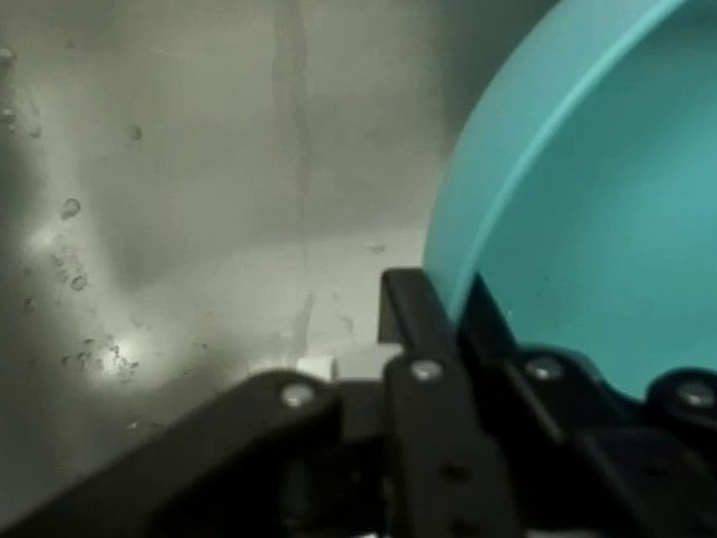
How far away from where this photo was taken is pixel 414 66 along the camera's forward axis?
298mm

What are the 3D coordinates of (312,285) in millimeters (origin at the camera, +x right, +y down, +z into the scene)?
(-18, 6, 354)

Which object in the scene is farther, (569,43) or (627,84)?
(627,84)

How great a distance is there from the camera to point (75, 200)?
1.071 ft

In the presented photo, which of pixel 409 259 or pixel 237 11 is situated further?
pixel 409 259

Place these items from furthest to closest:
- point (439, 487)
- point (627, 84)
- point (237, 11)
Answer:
1. point (237, 11)
2. point (627, 84)
3. point (439, 487)

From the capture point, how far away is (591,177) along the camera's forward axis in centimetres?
19.9

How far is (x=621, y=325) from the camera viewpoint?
0.725 feet

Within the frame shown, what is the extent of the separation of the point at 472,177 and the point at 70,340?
230 millimetres

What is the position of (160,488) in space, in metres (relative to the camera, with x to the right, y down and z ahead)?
(-0.022, 0.024, 0.100)

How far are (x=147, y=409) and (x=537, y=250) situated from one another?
22.3 centimetres

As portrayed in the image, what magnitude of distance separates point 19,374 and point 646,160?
0.23 m

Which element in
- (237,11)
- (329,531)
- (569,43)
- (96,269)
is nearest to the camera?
(329,531)

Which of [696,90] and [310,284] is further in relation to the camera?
[310,284]

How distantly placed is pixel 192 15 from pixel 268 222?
82mm

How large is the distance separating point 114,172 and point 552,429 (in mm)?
244

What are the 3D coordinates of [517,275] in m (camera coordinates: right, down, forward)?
(0.034, 0.001, 0.204)

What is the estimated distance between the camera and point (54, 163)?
317mm

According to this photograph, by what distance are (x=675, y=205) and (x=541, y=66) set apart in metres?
0.07

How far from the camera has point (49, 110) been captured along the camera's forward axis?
30.8cm

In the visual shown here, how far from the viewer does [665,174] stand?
20.4 centimetres

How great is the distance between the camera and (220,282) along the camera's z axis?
35.4cm

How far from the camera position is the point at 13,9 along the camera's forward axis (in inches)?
11.32
